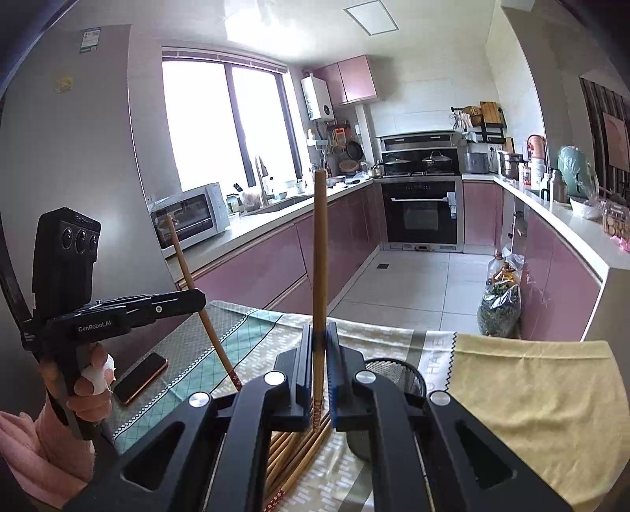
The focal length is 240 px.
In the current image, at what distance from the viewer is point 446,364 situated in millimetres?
307

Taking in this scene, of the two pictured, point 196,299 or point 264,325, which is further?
point 264,325

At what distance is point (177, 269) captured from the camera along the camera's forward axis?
776 millimetres

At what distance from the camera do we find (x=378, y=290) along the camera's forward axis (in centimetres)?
192.9

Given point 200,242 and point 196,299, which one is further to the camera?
point 200,242

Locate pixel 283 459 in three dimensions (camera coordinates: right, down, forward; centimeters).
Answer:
(-4.0, 22.4, 22.5)

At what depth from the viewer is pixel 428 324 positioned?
1.425m

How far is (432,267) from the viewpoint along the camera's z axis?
2067 millimetres

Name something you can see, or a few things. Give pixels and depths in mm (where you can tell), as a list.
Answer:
- phone (140, 378): 378 mm
- yellow cloth (532, 398)

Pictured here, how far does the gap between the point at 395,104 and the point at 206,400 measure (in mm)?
3114

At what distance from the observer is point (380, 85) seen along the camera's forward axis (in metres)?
2.177

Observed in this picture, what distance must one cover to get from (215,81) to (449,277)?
2575mm

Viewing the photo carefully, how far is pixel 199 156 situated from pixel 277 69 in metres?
1.414

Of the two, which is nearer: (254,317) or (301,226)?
(254,317)

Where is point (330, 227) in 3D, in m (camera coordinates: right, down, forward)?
(0.091, -0.319, 1.672)

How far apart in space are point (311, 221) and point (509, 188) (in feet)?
4.543

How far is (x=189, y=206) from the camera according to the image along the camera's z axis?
0.945 meters

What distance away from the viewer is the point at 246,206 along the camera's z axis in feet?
5.381
